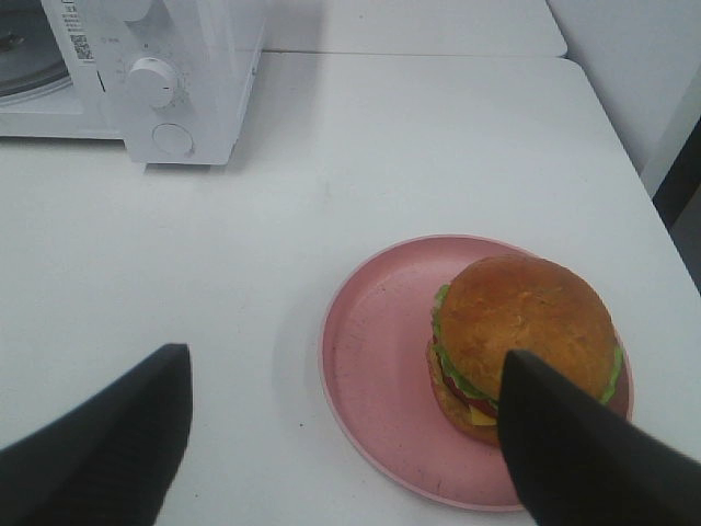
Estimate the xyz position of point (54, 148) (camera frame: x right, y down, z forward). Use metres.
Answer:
(-0.301, -0.096, 0.560)

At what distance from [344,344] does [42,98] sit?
378 millimetres

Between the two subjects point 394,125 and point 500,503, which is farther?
point 394,125

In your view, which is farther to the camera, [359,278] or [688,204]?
[688,204]

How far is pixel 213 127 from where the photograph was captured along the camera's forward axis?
1.612 ft

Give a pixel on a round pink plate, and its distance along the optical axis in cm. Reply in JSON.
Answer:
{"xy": [383, 362], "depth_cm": 38.9}

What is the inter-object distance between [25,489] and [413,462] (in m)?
0.308

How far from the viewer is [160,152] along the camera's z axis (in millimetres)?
512

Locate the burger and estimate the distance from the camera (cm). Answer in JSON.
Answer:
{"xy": [524, 333], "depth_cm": 28.2}

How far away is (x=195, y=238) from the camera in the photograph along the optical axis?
1.575 feet

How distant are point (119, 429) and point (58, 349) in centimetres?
37.4

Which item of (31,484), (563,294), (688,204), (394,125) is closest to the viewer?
(31,484)

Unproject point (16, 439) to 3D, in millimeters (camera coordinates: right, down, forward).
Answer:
(-217, 128, 359)

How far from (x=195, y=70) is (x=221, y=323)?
20.6 cm

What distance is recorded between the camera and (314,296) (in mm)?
438

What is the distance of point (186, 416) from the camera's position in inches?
4.51

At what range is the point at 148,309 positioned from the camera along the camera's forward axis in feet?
1.405

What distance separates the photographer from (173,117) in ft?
1.584

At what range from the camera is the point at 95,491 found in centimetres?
7.3
